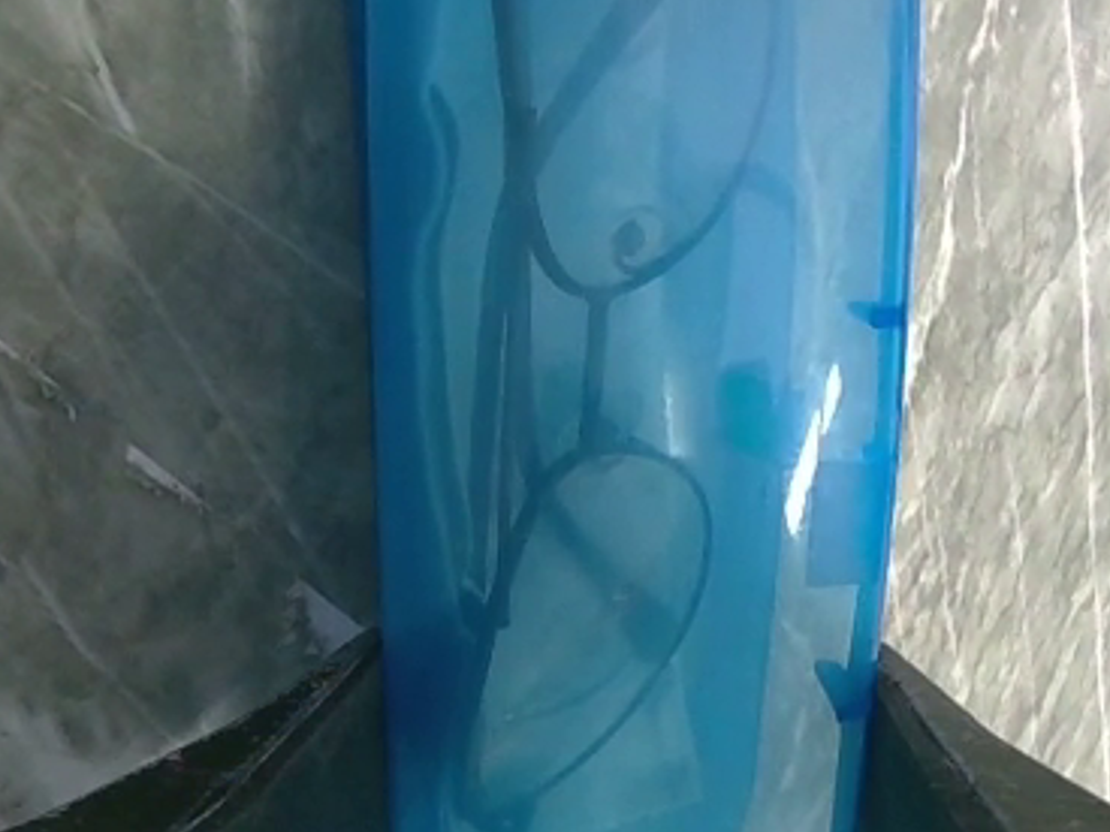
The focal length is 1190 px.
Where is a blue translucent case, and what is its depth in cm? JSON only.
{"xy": [640, 4], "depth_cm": 11.1}
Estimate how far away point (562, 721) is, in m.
0.127
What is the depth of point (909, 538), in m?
0.266
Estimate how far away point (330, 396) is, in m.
0.152
